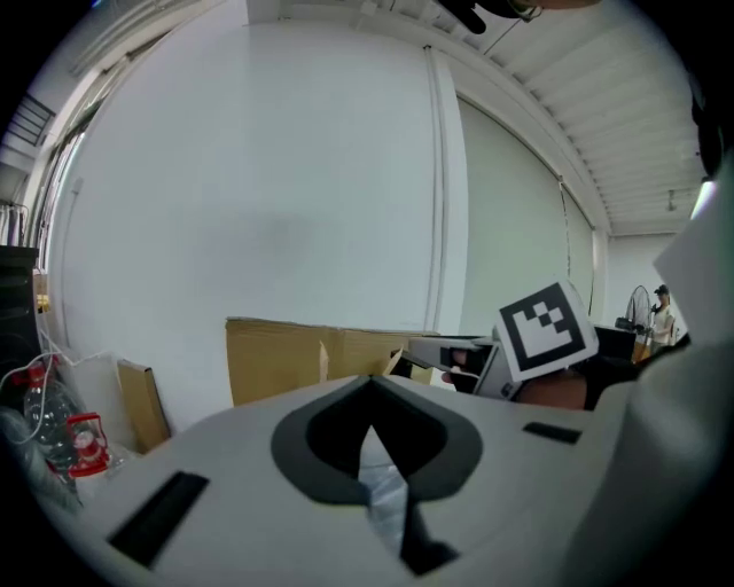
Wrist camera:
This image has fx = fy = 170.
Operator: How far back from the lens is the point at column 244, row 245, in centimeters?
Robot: 39.1 centimeters
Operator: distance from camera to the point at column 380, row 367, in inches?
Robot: 18.1 inches
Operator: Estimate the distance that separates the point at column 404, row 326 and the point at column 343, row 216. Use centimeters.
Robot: 36.7 centimeters
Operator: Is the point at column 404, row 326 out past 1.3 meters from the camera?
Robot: no
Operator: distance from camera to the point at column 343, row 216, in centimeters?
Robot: 45.5 centimeters
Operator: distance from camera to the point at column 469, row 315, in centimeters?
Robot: 76.2 centimeters
